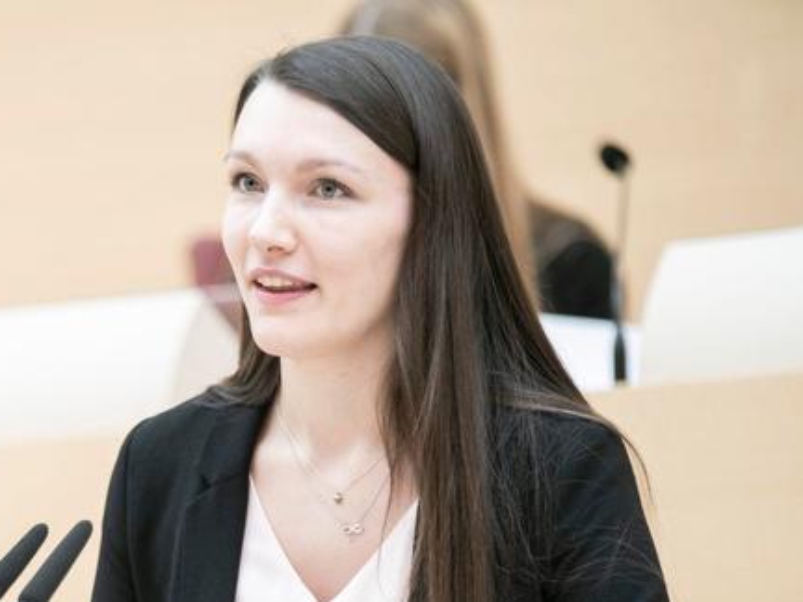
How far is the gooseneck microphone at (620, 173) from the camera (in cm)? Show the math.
Opposite edges: (611, 139), (627, 379)
Physical span across the view ≈ 18.0 cm
Apparent span = √((627 − 611)² + (379 − 139)²) = 241 px
Focal length ≈ 6970 px
Distance from the camera = focal length × physical span / apparent span = 6970 × 18.0 / 241 = 520.6 cm
